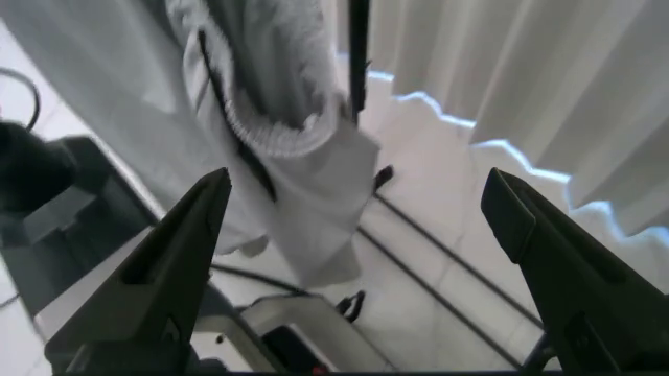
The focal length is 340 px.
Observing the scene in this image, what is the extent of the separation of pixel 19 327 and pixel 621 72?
191.3 cm

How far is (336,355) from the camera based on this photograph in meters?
0.73

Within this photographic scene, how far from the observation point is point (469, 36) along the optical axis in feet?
3.72

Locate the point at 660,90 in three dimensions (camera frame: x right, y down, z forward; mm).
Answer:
(827, -245, 832)

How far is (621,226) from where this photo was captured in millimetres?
1095

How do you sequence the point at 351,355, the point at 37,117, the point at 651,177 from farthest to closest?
1. the point at 37,117
2. the point at 651,177
3. the point at 351,355

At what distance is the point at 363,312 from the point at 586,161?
0.89 m

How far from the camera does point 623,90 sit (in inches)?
35.42

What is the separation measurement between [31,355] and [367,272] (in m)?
1.05

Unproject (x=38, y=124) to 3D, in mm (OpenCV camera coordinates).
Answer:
(-1335, -288, 1519)

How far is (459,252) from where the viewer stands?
43.59 inches

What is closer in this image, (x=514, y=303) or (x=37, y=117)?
(x=514, y=303)

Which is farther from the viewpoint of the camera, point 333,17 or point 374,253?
point 333,17

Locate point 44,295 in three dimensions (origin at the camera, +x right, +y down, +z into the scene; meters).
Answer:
(-0.303, 0.114, 0.352)

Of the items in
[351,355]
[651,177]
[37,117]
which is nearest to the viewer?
[351,355]

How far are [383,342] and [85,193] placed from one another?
0.85m

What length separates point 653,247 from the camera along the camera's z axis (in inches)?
42.08

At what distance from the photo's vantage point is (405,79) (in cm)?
145.1

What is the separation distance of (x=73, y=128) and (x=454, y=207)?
5.420 feet

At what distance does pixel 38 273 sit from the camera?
36.5 cm

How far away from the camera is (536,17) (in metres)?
0.93

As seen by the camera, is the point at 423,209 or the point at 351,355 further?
the point at 423,209

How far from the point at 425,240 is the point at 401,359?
0.38 meters
